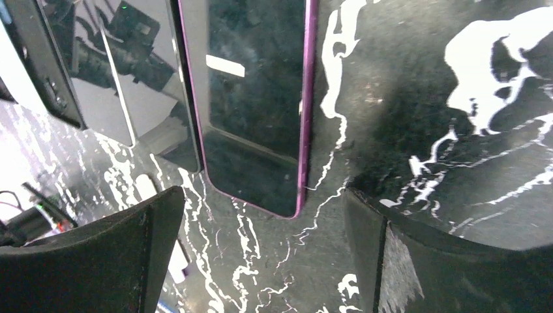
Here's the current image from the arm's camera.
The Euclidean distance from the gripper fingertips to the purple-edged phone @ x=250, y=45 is 7.4 cm.
